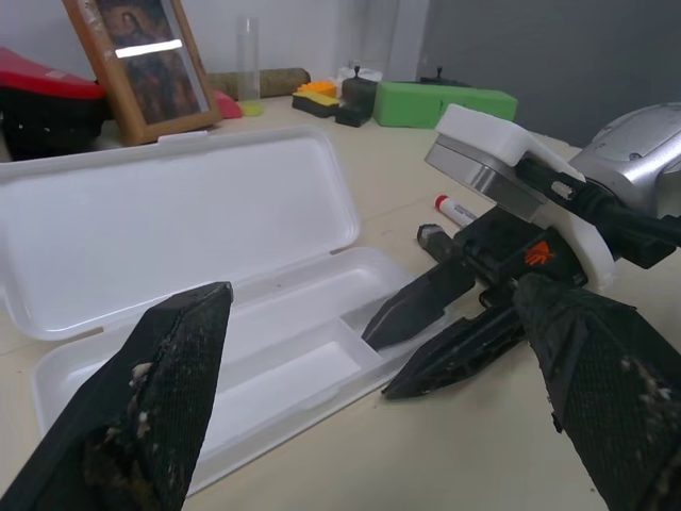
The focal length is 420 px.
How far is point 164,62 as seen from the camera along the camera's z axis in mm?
493

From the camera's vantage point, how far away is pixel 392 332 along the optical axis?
0.22 metres

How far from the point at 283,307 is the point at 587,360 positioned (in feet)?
0.67

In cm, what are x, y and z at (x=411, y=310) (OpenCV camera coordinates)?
(3.7, 2.8, 22.3)

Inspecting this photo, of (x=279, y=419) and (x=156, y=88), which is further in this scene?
(x=156, y=88)

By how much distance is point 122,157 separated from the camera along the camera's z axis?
0.737ft

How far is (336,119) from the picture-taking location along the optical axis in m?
0.63

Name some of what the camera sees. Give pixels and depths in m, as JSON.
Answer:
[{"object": "red marker", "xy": [453, 208], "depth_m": 0.383}]

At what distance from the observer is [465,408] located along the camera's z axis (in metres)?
0.21

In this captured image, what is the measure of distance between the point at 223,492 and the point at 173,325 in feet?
0.42

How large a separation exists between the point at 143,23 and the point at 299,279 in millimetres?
391

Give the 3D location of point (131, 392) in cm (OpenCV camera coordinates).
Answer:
(-2.9, 1.9, 5.8)

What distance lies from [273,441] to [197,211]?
0.14 m

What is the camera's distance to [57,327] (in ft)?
0.70

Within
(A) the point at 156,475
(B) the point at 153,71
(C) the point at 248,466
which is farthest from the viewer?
(B) the point at 153,71

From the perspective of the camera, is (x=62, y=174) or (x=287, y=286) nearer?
(x=62, y=174)

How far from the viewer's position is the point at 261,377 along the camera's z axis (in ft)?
0.70

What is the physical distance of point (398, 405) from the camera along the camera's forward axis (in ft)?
0.67
